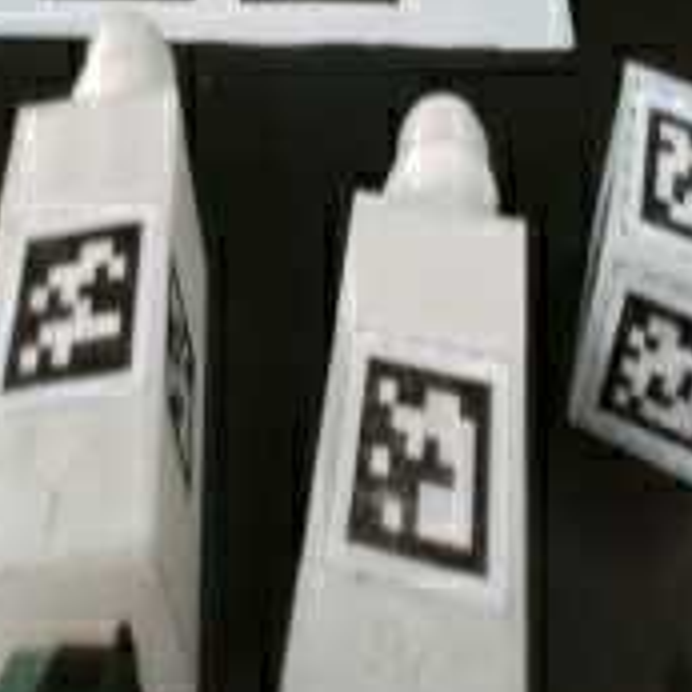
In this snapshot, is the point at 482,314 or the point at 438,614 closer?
the point at 438,614

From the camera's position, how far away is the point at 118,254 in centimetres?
11.0

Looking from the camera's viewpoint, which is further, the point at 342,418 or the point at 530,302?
the point at 530,302

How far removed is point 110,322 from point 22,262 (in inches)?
0.75

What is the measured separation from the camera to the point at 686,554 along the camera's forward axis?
4.68 inches

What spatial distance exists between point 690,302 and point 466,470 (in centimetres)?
4.7

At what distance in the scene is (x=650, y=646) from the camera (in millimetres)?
112

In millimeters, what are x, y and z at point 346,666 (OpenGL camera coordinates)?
(0, -23, -80)

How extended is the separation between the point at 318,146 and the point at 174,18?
5.5cm

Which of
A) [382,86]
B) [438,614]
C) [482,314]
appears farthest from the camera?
[382,86]

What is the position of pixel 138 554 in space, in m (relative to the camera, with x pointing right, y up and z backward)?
(-0.029, -0.016, -0.088)

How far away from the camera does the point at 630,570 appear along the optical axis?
0.118m

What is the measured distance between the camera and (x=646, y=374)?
11.8cm

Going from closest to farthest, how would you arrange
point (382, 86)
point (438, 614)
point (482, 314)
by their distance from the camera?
point (438, 614), point (482, 314), point (382, 86)

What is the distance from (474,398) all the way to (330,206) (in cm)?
7.0

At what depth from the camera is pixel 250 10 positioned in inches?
7.44

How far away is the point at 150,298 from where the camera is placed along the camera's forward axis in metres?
0.106

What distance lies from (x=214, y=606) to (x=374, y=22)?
11.0cm

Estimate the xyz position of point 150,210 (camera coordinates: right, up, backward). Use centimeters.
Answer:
(-3.5, 1.4, -11.4)

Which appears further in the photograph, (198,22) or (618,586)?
(198,22)

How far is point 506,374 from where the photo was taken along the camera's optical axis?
0.322ft

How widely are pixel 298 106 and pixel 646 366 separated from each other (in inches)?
3.79

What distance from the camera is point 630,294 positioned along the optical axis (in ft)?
0.368
